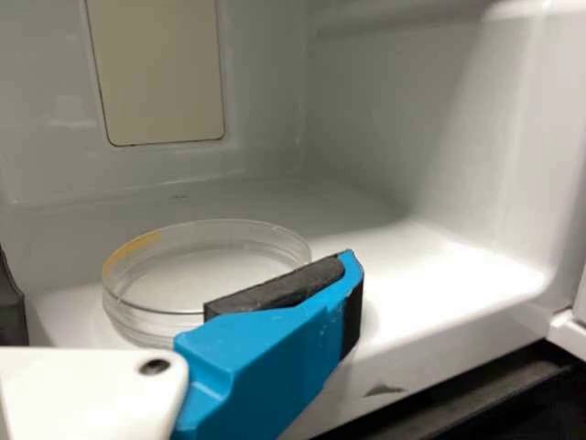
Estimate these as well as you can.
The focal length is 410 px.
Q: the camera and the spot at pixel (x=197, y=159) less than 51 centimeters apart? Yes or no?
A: yes
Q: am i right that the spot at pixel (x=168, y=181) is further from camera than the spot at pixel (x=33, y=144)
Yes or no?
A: yes
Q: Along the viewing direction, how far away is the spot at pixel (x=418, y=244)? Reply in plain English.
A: Estimated at 24.9 centimeters.
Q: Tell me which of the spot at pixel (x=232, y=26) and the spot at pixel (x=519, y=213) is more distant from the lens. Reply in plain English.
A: It's the spot at pixel (x=232, y=26).
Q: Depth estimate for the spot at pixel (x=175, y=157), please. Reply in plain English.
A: Somewhere near 38.2 centimeters.
